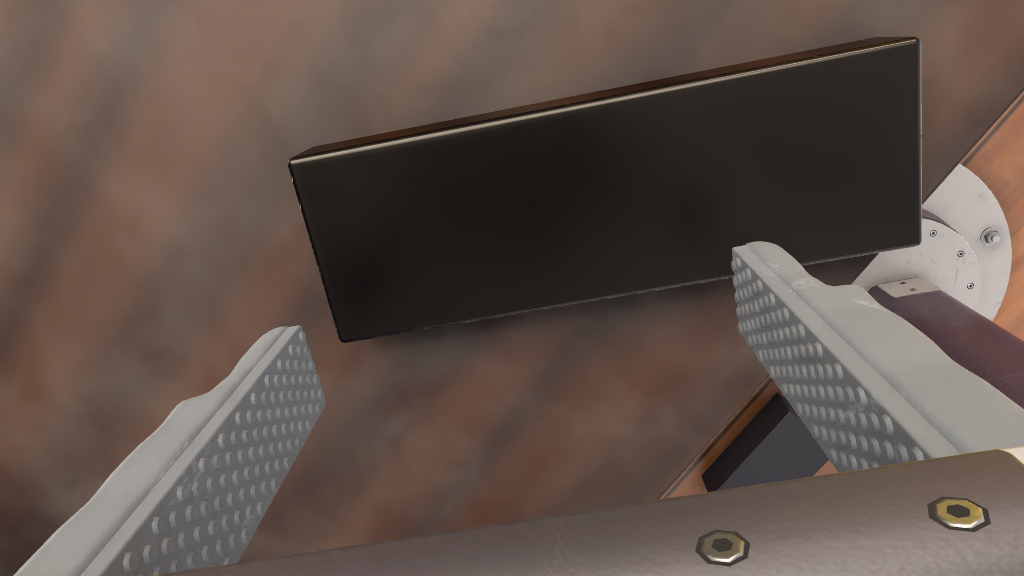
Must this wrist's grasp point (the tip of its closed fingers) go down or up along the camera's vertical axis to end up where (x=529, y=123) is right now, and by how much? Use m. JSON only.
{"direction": "up", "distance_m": 0.057}

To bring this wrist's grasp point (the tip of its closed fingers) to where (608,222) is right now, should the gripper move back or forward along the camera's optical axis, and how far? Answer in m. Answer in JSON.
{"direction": "forward", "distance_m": 0.025}

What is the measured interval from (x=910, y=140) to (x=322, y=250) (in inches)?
6.80

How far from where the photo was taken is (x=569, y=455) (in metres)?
0.266

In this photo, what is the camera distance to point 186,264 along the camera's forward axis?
0.245 metres

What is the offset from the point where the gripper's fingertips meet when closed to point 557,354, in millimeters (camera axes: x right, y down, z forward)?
(14, 13, 67)

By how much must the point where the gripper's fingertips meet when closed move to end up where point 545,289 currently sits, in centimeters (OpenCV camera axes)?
(0.8, -1.0, 3.3)

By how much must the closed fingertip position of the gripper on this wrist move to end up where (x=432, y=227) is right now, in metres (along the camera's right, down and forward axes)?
(-0.026, -0.029, 0.027)

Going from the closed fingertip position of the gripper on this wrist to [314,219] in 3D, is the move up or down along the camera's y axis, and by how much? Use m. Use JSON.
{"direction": "up", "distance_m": 0.031}

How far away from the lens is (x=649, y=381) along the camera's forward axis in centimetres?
25.5

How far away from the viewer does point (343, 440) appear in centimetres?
26.7

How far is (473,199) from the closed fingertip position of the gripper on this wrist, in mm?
46

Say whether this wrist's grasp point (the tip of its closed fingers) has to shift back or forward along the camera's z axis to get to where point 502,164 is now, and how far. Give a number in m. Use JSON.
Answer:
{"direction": "forward", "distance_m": 0.020}

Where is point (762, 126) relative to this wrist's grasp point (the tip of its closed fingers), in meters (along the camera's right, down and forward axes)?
(0.068, -0.056, 0.015)

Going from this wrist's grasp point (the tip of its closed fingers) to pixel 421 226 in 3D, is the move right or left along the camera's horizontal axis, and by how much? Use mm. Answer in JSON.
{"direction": "left", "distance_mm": 29}

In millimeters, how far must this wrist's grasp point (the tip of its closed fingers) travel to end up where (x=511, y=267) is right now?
35

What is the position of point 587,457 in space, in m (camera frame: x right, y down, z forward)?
(0.028, 0.063, 0.266)

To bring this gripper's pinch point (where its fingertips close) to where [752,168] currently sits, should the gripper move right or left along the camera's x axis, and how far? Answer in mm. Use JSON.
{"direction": "right", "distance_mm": 67}

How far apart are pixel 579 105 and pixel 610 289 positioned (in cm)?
5.6
